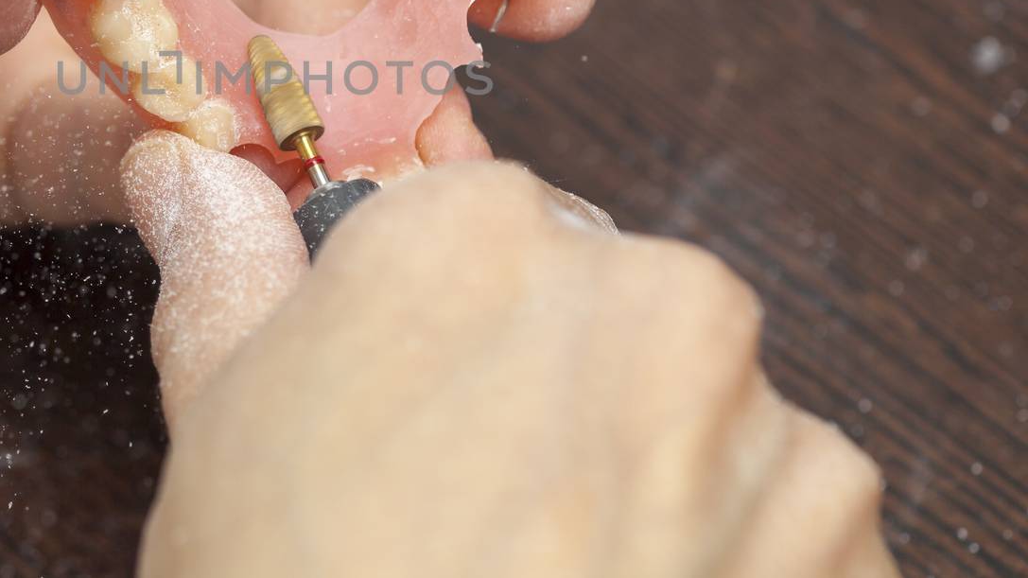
(1) Quick one: depth of the dental handpiece (centimeters)?
Solution: 24.1 cm
